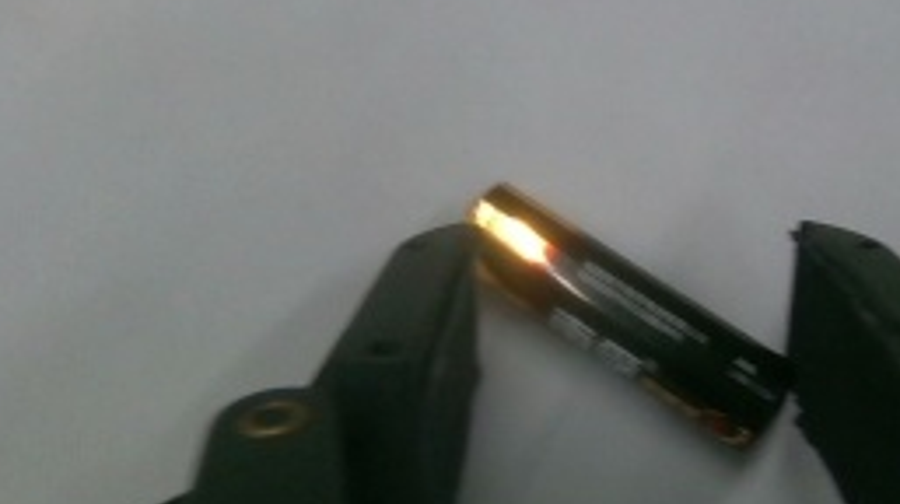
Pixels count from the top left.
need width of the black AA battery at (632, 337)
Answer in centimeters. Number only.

1.3

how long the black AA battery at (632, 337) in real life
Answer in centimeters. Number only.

4.7

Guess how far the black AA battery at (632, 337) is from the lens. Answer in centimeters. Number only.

10.4

